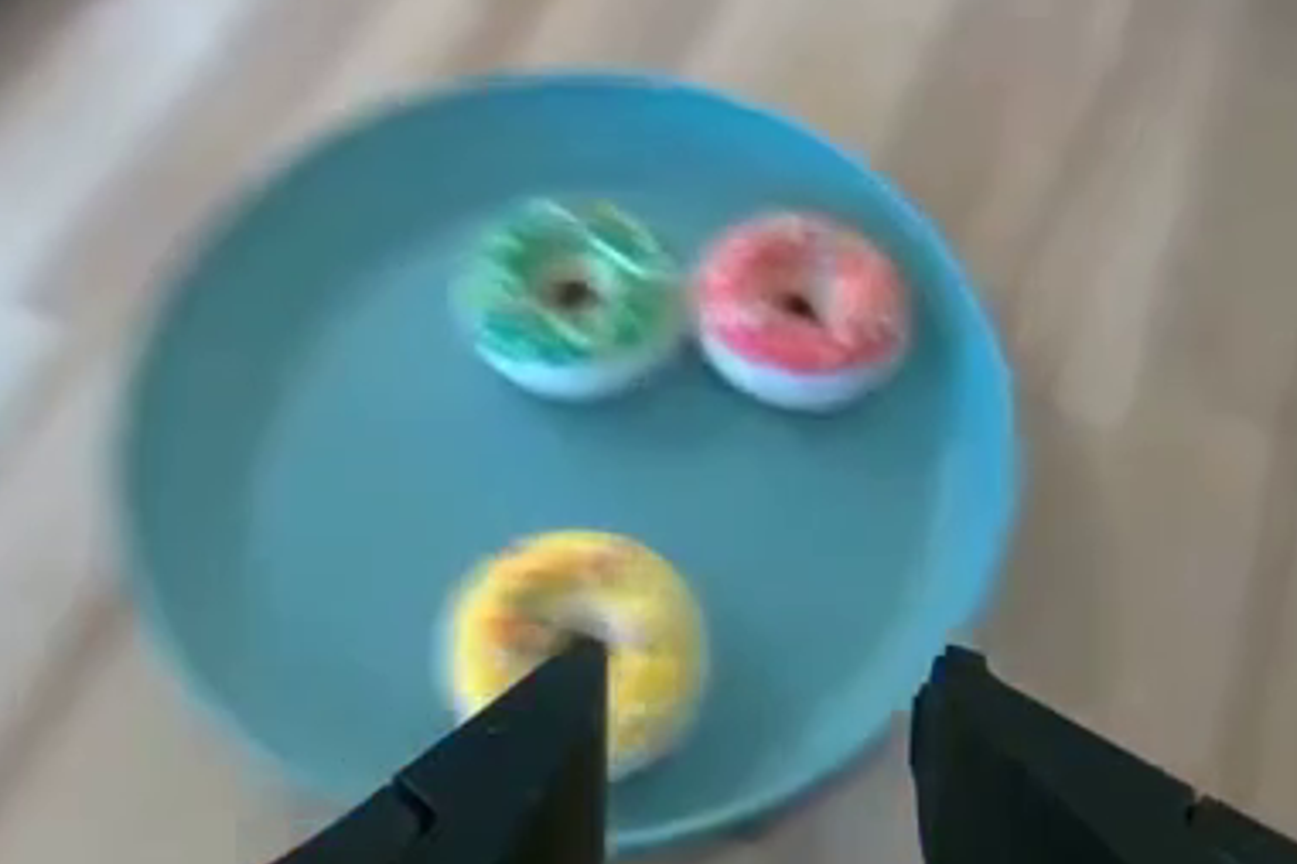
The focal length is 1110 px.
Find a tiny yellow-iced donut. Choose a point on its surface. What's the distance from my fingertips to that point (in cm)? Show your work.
Where the fingertips would meet: pixel (782, 708), depth ~ 11.0 cm
Tiny yellow-iced donut: pixel (571, 585), depth ~ 21.5 cm
Ahead = object depth - fingertip depth = 21.5 - 11.0 = 10.5 cm
Right of the fingertips ~ -3.1 cm
Down from the fingertips ~ -0.5 cm
Total distance = sqrt(ahead**2 + right**2 + down**2) = sqrt(10.5**2 + (-3.1)**2 + (-0.5)**2) = 11.0 cm
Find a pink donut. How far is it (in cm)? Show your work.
Location: (796, 285)
Edge pixels: (697, 310), (906, 310)
Span in the image = 906 - 697 = 209 px
True span ~ 4.7 cm
Depth = focal length * true span / span in the image = 1110 * 4.7 / 209 = 25.0 cm
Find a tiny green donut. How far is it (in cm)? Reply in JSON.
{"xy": [571, 278], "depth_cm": 25.4}
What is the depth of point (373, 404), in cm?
25.3
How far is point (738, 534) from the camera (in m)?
0.24
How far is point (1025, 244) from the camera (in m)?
0.29
